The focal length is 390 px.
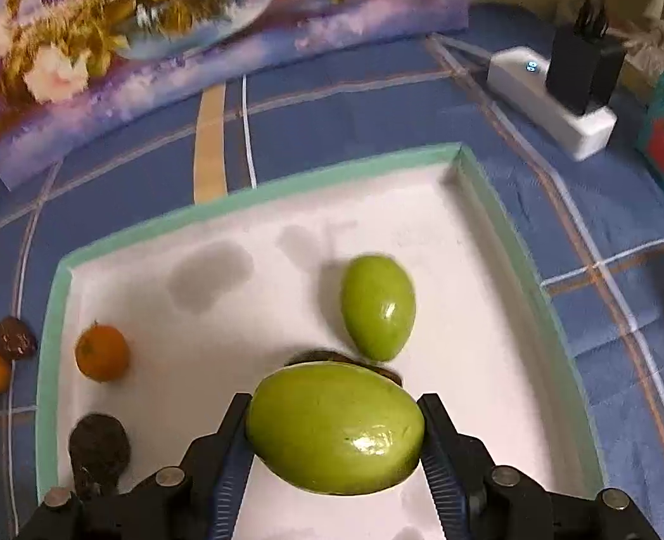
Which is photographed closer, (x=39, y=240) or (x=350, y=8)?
(x=39, y=240)

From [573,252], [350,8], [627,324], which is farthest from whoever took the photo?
[350,8]

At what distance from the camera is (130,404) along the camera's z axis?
0.663 feet

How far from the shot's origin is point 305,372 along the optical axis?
0.102 metres

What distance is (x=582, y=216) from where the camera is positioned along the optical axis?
21.7 cm

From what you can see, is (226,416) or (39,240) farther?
(39,240)

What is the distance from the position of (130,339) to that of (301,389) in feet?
0.581

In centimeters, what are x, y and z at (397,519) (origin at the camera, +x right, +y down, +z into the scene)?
(3.1, 11.6, 15.3)

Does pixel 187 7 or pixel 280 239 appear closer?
pixel 280 239

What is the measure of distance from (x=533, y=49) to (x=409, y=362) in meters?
0.369

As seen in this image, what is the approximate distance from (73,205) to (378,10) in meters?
0.352

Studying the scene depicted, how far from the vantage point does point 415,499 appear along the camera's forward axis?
0.156 meters

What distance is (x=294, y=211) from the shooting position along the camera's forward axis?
0.812ft

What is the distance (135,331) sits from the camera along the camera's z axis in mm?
226

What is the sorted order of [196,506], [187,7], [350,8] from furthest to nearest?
[350,8], [187,7], [196,506]

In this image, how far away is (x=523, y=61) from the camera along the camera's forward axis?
0.890 ft

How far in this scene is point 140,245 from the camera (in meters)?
0.244

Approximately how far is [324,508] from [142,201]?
25.6 centimetres

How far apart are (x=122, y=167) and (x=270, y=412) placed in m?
0.315

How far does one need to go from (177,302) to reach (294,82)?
23.2 cm

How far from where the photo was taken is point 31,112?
0.314 m

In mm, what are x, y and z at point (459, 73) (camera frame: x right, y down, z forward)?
(116, -183, 314)

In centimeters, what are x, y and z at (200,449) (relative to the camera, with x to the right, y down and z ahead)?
(-3.2, 4.3, 8.4)
